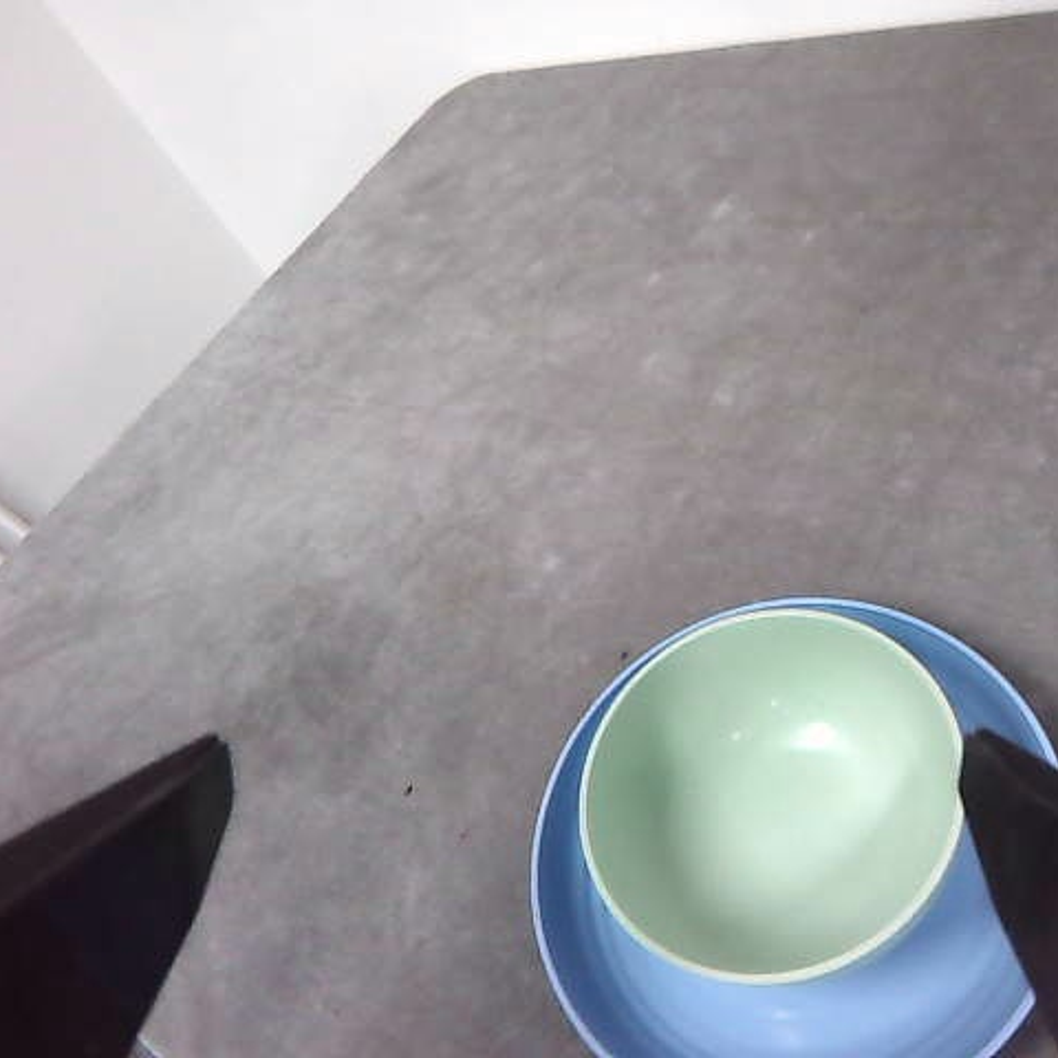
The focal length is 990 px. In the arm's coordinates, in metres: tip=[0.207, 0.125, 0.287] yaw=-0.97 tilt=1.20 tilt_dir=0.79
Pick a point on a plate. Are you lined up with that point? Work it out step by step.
Plate: at (973, 1006)
Going straight down, the gripper lands: below the picture
Offset right in the picture ~ 0.012 m
Offset up in the picture ~ 0.054 m
Picture right, in the arm's axes = (cos(yaw), sin(yaw)) = (cos(-0.97), sin(-0.97)) = (0.565, -0.825)
Picture up, in the arm's axes = (-sin(yaw), cos(yaw)) = (0.825, 0.565)
Move = offset right * picture right + offset up * picture up = 0.012 * (0.565, -0.825) + 0.054 * (0.825, 0.565) = (0.051, 0.021) m
New position = tip + move = (0.207, 0.125) + (0.051, 0.021) = (0.258, 0.146) m
Length of the move = sqrt(0.051**2 + 0.021**2) = 0.055 m
Lined up (within 0.02 m)? 0.055 >= 0.02, so no
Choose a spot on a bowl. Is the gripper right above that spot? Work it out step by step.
Bowl: at (772, 790)
Going straight down, the gripper lands: below the picture
Offset right in the picture ~ -0.042 m
Offset up in the picture ~ 0.140 m
Picture right, in the arm's axes = (cos(yaw), sin(yaw)) = (cos(-0.97), sin(-0.97)) = (0.565, -0.825)
Picture up, in the arm's axes = (-sin(yaw), cos(yaw)) = (0.825, 0.565)
Move = offset right * picture right + offset up * picture up = -0.042 * (0.565, -0.825) + 0.140 * (0.825, 0.565) = (0.092, 0.114) m
New position = tip + move = (0.207, 0.125) + (0.092, 0.114) = (0.299, 0.239) m
Length of the move = sqrt(0.092**2 + 0.114**2) = 0.146 m
Lined up (within 0.02 m)? 0.146 >= 0.02, so no
